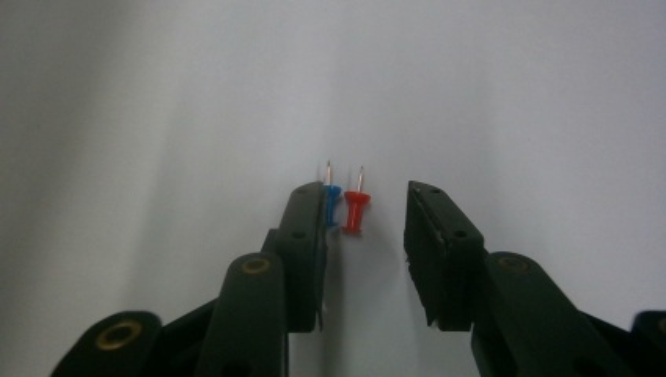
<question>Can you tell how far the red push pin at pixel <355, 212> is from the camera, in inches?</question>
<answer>around 4.4 inches</answer>
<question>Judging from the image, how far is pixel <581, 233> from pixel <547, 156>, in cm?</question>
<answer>around 3.1 centimetres</answer>
